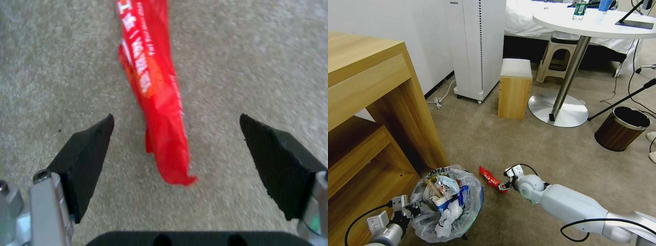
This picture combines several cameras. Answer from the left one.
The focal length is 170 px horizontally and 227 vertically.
(1) Estimate how far from the lens point column 5, row 48 is. Report lengths in cm.
Solution: 22.5 cm.
(2) dist point column 195, row 195 to point column 39, row 166 in cm?
Solution: 20.0 cm.
(3) Camera-to-point column 39, row 166 range in cm?
Solution: 20.9 cm.
(4) How far is point column 279, row 85 from where the picture was taken in cm?
Solution: 20.7 cm.
(5) What is the depth value of point column 160, row 185 in cm?
Solution: 20.2 cm.
